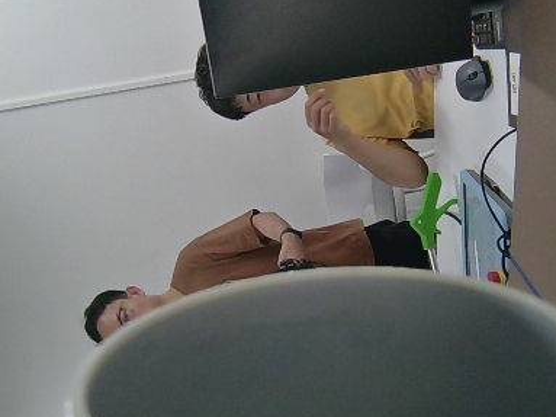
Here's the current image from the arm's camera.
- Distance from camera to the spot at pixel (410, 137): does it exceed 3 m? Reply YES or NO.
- NO
